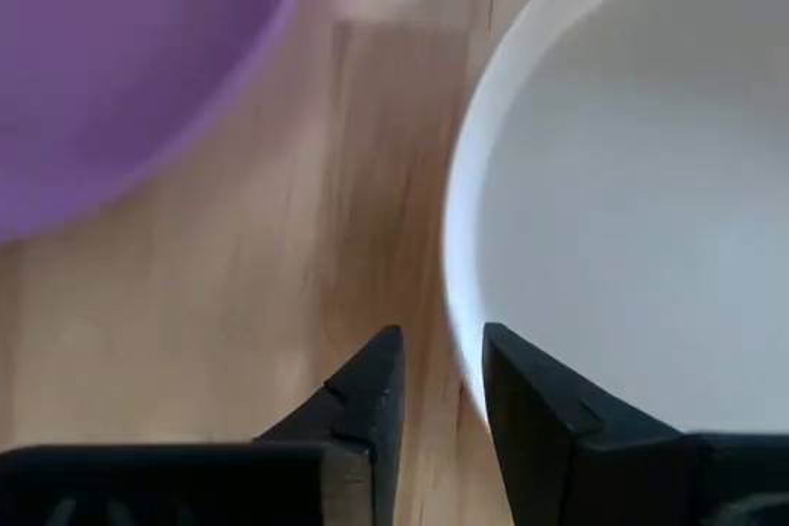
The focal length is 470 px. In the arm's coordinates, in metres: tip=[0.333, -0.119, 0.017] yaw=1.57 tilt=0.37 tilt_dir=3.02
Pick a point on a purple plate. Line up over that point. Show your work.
Purple plate: at (78, 86)
Spot straight below the gripper: (432, 329)
Error right in the picture ≈ -0.095 m
Error up in the picture ≈ 0.066 m
Picture right, in the arm's axes = (cos(yaw), sin(yaw)) = (cos(1.57), sin(1.57)) = (0.001, 1.000)
Picture up, in the arm's axes = (-sin(yaw), cos(yaw)) = (-1.000, 0.001)
Move = error right · picture right + error up · picture up = -0.095 · (0.001, 1.000) + 0.066 · (-1.000, 0.001) = (-0.066, -0.095) m
Goal = tip + move = (0.333, -0.119) + (-0.066, -0.095) = (0.267, -0.214) m
Length of the move = √((-0.066)² + (-0.095)²) = 0.116 m
Already lined up (within 0.02 m)? 0.116 ≥ 0.02, so no
